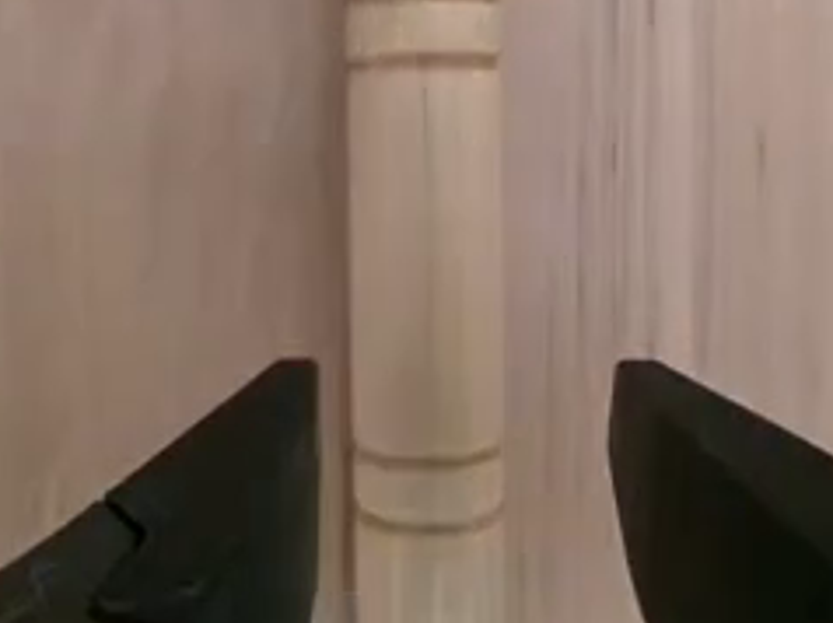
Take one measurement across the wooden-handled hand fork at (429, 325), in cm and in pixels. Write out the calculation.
True size ≈ 1.8 cm
Endpoints: (348, 325), (502, 325)
Size in pixels = 502 - 348 = 154 px
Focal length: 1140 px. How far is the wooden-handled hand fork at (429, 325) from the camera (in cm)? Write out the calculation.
Depth = focal length · true size / size in pixels = 1140 · 1.8 / 154 = 13.3 cm
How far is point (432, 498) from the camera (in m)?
0.132
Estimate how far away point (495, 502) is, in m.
0.135
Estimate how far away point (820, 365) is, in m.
0.155
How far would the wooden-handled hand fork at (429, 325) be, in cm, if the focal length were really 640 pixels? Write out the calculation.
Depth = focal length · true size / size in pixels = 640 · 1.8 / 154 = 7.5 cm
